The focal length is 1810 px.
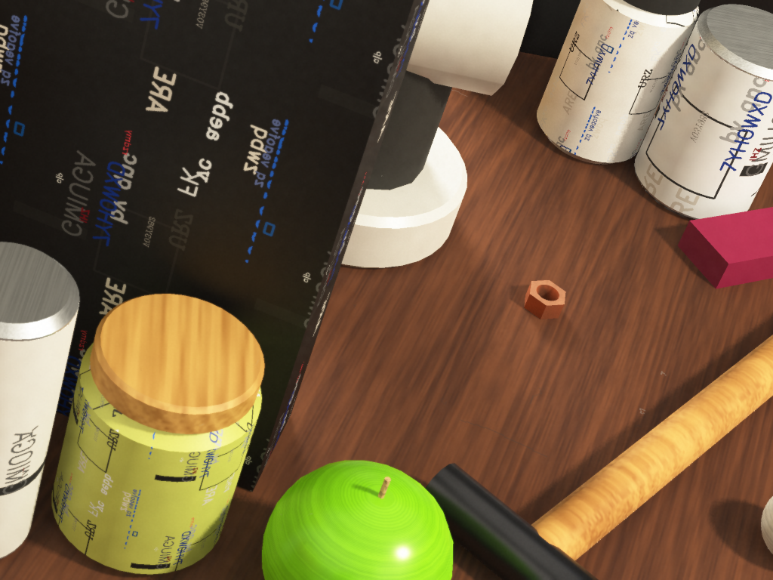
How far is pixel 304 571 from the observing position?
27.97 inches

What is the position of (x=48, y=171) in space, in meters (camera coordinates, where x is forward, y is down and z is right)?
(0.731, -0.048, -0.137)

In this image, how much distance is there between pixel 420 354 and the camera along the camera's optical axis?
907 millimetres

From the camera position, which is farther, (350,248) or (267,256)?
(350,248)

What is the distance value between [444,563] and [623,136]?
409 millimetres

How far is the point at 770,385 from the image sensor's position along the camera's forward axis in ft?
3.055

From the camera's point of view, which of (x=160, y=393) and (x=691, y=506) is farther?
(x=691, y=506)

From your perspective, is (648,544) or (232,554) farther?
(648,544)

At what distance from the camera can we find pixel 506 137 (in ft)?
3.533

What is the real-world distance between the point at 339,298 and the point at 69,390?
174 millimetres

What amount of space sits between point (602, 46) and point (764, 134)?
10.4 cm

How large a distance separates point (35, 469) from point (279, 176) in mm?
150

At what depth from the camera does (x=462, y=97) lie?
1097mm

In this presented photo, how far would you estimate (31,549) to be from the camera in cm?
74.7

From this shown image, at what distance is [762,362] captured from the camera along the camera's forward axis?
3.070 feet

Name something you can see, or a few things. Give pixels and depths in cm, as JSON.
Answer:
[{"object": "can", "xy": [714, 118], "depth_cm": 101.7}, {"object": "jar", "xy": [158, 433], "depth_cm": 69.9}]

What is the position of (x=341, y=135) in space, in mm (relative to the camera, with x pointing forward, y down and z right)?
(683, -58, -17)

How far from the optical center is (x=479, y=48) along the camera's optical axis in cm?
87.2
